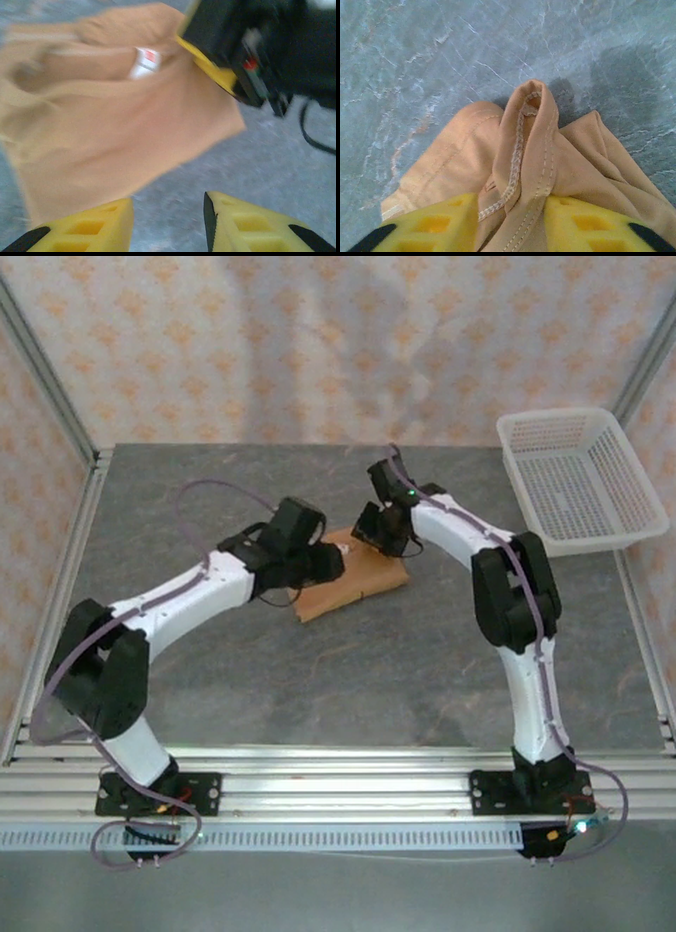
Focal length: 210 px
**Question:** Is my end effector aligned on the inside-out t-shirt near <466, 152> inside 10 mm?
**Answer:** No

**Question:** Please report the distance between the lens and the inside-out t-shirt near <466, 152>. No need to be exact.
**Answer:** 112 mm

